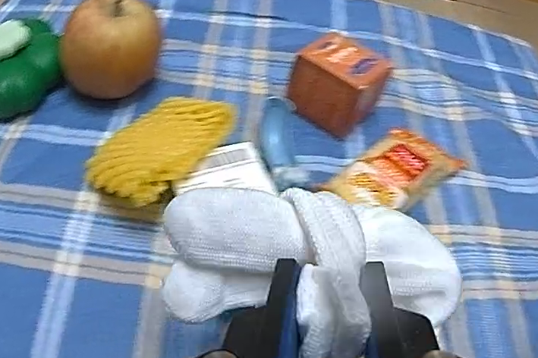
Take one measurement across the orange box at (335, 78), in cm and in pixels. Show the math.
Physical span ≈ 6.0 cm
Endpoints: (312, 122), (356, 42)
Span in pixels = √((356 − 312)² + (122 − 42)²) = 91 px
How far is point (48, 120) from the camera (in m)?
0.253
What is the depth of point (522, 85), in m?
0.414
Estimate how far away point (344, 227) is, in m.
0.132
